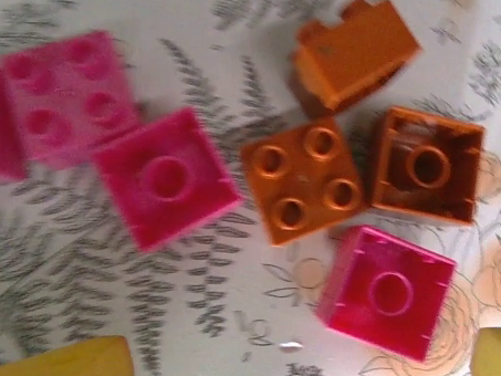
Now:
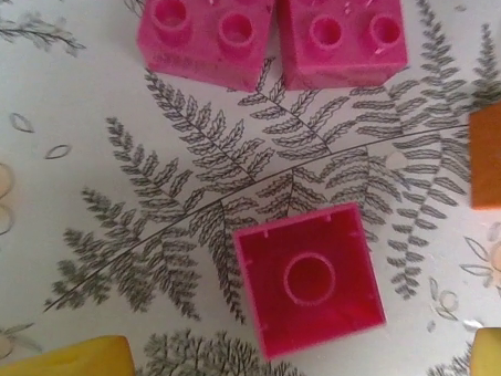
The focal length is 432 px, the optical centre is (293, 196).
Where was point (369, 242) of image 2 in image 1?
[167, 292]
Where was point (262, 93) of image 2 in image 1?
[34, 178]
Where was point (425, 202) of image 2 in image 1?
[215, 241]
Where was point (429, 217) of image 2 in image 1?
[223, 254]
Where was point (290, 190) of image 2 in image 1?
[78, 262]
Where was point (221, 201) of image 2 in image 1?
[13, 289]
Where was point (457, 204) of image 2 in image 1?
[249, 234]
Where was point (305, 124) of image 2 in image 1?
[82, 196]
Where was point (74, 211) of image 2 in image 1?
out of view
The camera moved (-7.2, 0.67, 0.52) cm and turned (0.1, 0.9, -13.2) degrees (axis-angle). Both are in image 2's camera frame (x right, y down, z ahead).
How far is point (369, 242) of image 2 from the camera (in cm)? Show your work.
Same point in image 1: (167, 292)
Lens distortion: small
Corrected for the turn = (167, 292) rotated by (-0.1, -0.9, 13.2) degrees = (141, 261)
Parallax in x = 141 - 369 = -228 px
Pixels from centre = 141 - 293 = -152 px
Depth = (focal length × move right - pixels from centre × move ahead) / parallax = (432 × (-7.2) - (-152) × 0.52) / (-228) = (-3110.4 - (-79.04)) / (-228) = -3031.36 / (-228) = 13.3 cm
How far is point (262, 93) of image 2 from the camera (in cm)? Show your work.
Same point in image 1: (34, 178)
Lens distortion: small
Corrected for the turn = (34, 178) rotated by (-0.1, -0.9, 13.2) degrees = (36, 119)
Parallax in x = 36 - 262 = -226 px
Pixels from centre = 36 - 293 = -257 px
Depth = (focal length × move right - pixels from centre × move ahead) / parallax = (432 × (-7.2) - (-257) × 0.52) / (-226) = (-3110.4 - (-133.64)) / (-226) = -2976.76 / (-226) = 13.2 cm
